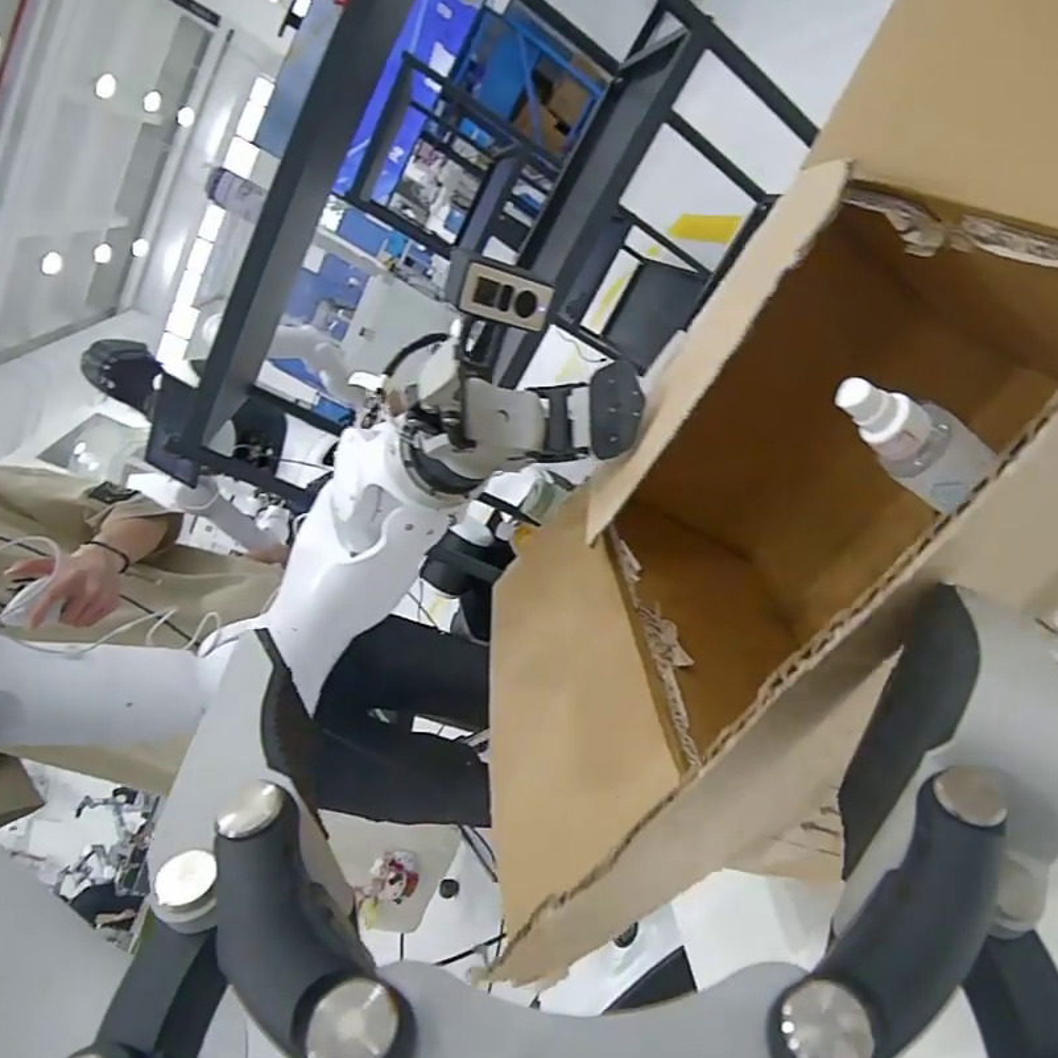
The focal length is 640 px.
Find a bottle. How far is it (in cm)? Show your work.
Pixel: (918, 442)
Opposite edges: (884, 467), (934, 404)
Apparent size = √((934 - 884)² + (467 - 404)²) = 80 px
True size ≈ 3.7 cm
Distance = focal length · true size / apparent size = 640 · 3.7 / 80 = 29.6 cm
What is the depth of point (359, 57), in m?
0.686
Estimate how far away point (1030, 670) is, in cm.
8.1
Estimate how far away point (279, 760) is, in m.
0.087
